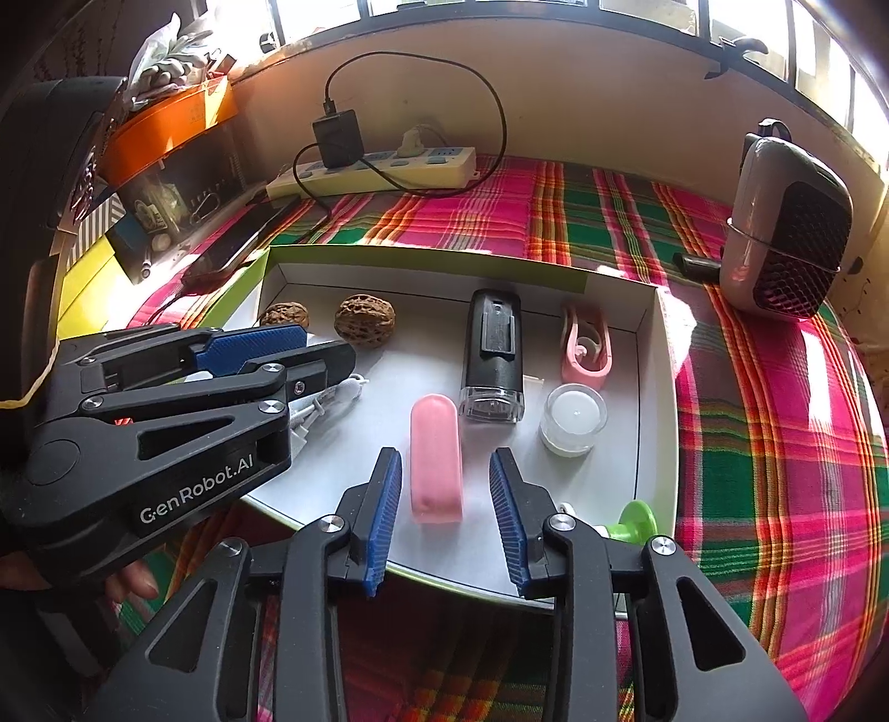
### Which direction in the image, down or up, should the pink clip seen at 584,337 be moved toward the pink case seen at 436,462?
down

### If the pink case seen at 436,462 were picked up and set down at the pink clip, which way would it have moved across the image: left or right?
right

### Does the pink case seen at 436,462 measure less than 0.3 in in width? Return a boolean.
false

